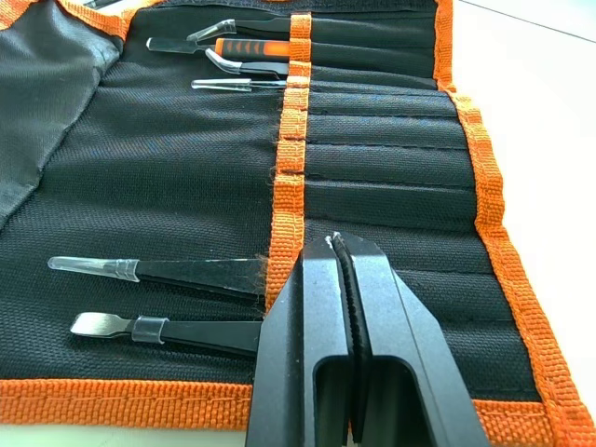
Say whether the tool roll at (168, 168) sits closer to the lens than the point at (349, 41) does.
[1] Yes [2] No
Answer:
[1] Yes
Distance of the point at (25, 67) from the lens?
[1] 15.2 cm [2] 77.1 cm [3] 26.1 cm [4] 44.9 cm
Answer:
[1] 15.2 cm
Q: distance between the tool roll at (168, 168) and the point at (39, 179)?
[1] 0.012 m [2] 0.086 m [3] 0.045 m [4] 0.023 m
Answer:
[3] 0.045 m
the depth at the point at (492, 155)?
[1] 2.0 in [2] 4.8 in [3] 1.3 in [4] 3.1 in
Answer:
[2] 4.8 in
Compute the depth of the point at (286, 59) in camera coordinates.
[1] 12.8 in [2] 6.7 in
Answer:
[2] 6.7 in
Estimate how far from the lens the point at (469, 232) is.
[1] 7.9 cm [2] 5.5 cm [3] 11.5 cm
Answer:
[3] 11.5 cm
